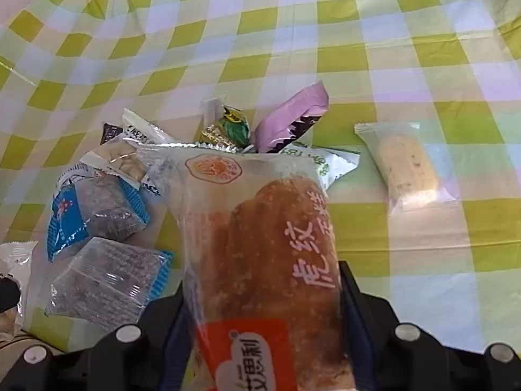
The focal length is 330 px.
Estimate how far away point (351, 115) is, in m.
0.283
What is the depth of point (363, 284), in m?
0.190
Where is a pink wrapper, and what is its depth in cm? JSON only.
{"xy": [284, 126], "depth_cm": 25.2}
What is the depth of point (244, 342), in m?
0.083
